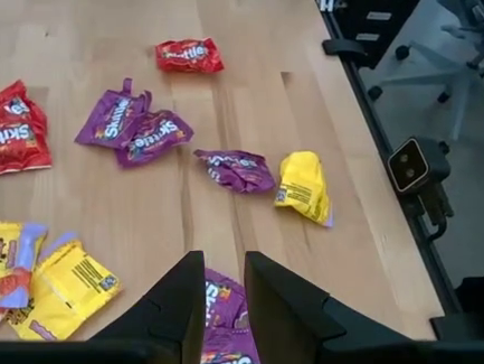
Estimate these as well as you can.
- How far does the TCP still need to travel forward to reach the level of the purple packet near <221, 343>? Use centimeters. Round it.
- ~13 cm
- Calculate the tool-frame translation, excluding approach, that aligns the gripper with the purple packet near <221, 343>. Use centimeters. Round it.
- right by 1 cm, down by 14 cm
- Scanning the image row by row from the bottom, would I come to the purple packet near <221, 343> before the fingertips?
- yes
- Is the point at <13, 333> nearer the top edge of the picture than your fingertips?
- no
